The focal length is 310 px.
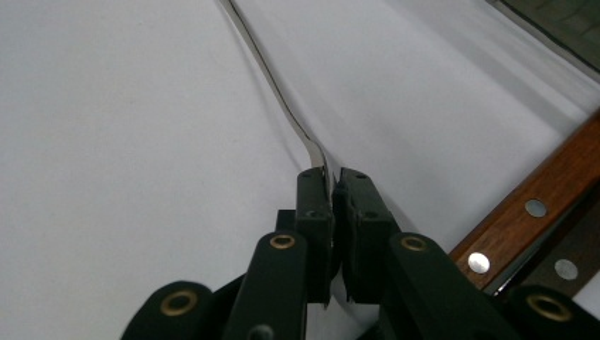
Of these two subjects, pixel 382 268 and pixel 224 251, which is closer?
pixel 382 268

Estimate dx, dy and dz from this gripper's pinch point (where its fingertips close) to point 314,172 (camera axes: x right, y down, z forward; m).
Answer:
(-0.004, -0.006, -0.019)

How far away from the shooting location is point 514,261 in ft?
0.311

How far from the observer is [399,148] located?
4.69 inches

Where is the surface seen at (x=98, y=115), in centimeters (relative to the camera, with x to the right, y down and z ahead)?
(-9.1, -2.5, 13.8)

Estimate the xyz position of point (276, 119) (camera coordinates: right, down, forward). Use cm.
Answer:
(-1.0, -2.1, 12.9)

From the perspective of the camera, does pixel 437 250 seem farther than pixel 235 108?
No

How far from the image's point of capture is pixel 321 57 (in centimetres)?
13.9

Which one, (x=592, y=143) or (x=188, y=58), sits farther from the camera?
(x=188, y=58)

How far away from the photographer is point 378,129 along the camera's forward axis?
0.403 ft

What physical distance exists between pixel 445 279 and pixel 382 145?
72mm

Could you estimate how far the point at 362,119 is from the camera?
0.125 m

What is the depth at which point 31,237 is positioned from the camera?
0.387 feet

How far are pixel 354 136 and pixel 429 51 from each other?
0.179 ft

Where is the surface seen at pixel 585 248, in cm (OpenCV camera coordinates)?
(8.6, 2.4, 9.2)

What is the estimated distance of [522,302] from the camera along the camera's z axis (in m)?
0.052

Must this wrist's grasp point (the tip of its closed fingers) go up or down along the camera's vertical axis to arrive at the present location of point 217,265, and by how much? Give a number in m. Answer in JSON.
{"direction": "down", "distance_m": 0.027}

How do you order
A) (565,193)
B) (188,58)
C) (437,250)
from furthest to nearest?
(188,58) > (565,193) > (437,250)

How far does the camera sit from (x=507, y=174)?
112 mm

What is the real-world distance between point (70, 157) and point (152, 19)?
81 millimetres

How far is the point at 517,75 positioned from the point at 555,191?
0.181 feet

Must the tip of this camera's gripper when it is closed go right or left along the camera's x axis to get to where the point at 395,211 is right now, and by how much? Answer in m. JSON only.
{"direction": "right", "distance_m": 0.026}

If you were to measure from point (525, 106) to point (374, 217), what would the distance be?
96 mm

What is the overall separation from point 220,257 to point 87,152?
3.02 inches

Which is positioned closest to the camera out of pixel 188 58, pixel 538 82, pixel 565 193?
pixel 565 193

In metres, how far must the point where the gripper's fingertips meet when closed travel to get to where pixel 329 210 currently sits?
0.038

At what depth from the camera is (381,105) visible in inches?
5.00
